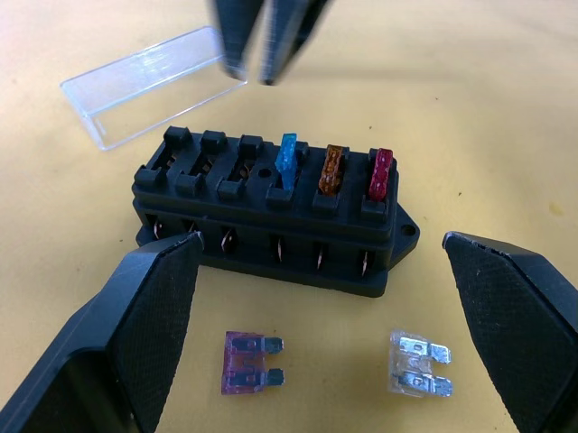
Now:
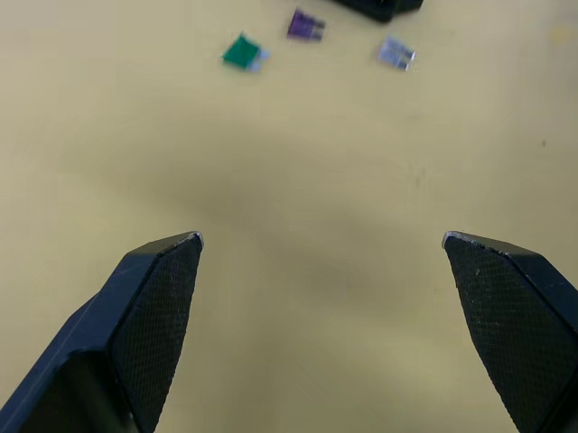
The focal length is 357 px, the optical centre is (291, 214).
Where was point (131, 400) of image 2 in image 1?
on the gripper
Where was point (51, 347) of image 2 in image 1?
on the gripper
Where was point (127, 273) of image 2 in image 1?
on the gripper
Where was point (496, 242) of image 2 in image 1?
on the gripper
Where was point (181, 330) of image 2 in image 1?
on the gripper
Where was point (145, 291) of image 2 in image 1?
on the gripper
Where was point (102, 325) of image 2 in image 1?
on the gripper
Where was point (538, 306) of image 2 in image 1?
on the gripper
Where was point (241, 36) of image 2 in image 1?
hidden
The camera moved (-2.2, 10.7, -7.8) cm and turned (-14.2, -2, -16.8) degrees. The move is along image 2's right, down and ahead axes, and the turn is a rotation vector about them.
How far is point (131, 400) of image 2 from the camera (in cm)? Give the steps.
In image 1: it moves with the camera, so can't triangulate
Depth: about 6.1 cm
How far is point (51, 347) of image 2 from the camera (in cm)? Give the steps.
In image 1: it moves with the camera, so can't triangulate
Depth: about 5.7 cm
